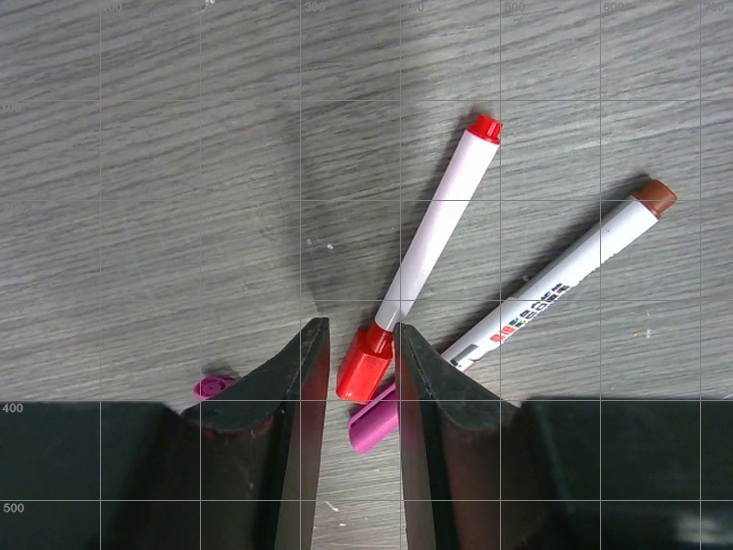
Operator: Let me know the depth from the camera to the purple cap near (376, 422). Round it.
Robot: ~17 centimeters
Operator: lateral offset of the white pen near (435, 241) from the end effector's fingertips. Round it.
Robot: 2 centimeters right
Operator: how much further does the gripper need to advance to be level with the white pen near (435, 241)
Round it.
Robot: ~1 centimeter
